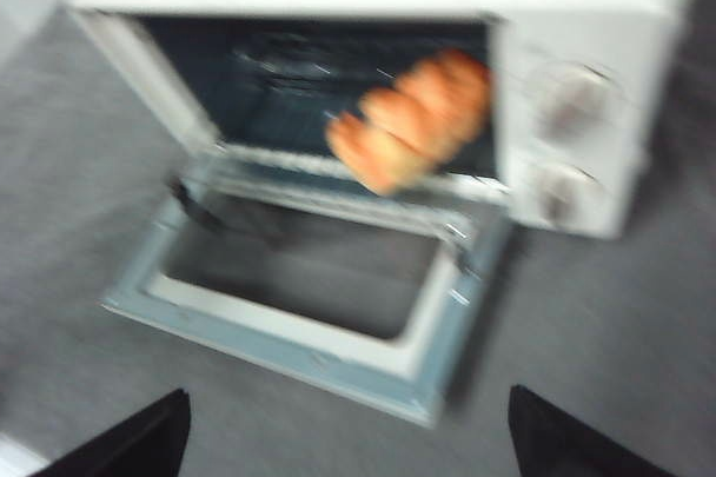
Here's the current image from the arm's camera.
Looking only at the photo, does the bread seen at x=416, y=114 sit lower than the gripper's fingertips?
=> no
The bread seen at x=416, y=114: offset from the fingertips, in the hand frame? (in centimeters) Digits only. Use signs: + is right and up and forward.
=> [4.0, 4.8, 23.2]
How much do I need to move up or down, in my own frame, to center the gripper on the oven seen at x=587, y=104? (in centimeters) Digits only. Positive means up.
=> 5.7
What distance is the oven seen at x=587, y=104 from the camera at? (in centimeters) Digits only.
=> 26.1
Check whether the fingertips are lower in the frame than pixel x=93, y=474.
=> no
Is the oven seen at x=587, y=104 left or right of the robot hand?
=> right
